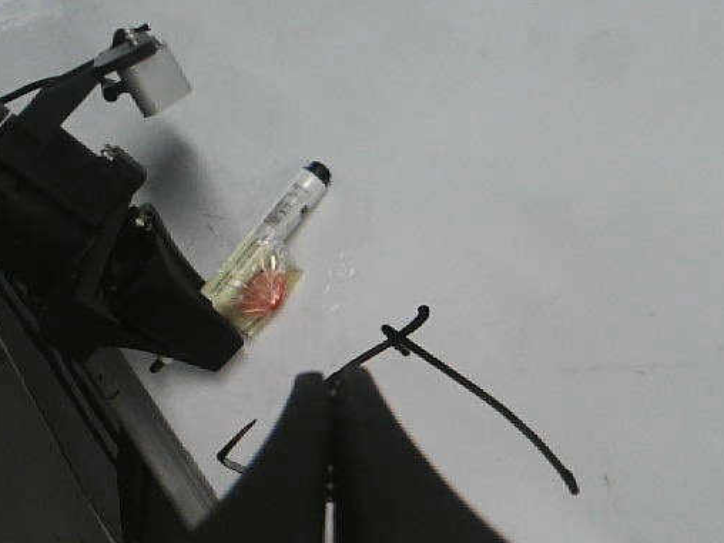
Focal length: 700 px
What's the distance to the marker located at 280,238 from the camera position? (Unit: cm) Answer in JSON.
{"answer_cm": 35.5}

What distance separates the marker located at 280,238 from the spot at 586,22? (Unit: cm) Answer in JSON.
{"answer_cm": 17.8}

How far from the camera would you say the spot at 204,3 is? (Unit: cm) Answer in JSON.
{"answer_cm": 41.7}

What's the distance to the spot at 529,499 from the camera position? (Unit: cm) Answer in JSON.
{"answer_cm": 29.0}

